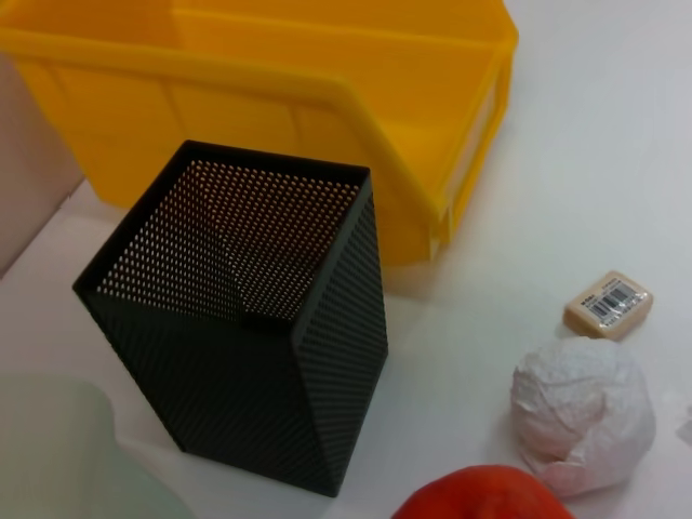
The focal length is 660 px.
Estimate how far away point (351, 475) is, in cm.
26.2
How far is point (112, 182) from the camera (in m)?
0.357
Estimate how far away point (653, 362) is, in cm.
28.0
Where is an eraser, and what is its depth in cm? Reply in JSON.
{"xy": [608, 304], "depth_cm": 28.7}
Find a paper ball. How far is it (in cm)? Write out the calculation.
Pixel: (584, 411)
Opposite edges: (561, 340), (602, 487)
Apparent size = √((602 - 561)² + (487 - 340)²) = 153 px
True size ≈ 5.3 cm
Depth = focal length · true size / apparent size = 660 · 5.3 / 153 = 22.9 cm
